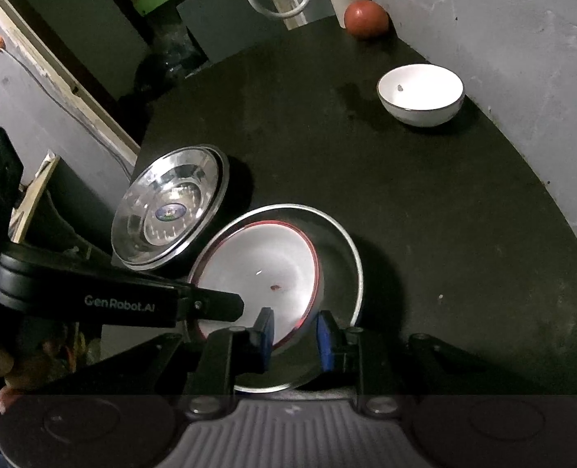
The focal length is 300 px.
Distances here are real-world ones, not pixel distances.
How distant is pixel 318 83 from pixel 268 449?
1.379ft

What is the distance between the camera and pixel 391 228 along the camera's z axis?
231mm

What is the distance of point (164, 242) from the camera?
0.321 meters

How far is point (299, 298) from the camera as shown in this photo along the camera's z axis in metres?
0.174

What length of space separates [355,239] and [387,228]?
0.028 metres

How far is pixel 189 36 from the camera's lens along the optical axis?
4.792ft

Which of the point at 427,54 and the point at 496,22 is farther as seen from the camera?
the point at 427,54

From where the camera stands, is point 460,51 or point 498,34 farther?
point 460,51

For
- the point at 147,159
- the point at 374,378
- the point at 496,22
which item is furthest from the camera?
the point at 147,159

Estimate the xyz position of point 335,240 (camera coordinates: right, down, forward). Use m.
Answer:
(0.028, 0.004, 0.177)

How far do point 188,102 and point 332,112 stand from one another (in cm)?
32.9

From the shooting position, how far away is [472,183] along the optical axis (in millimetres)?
220

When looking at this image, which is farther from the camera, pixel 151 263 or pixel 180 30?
pixel 180 30

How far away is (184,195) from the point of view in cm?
34.7

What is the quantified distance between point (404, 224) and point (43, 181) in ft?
3.837

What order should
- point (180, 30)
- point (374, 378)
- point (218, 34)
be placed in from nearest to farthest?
point (374, 378), point (218, 34), point (180, 30)

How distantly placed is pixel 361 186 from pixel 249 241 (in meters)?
0.127

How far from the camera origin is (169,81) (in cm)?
155.3

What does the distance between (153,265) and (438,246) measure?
0.836 feet

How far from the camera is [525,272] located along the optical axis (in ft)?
0.550

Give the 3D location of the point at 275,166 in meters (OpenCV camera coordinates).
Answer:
(-0.015, -0.074, 0.324)

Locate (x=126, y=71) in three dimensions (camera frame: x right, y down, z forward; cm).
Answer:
(-103.7, -104.5, 153.4)

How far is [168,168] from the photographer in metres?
0.365
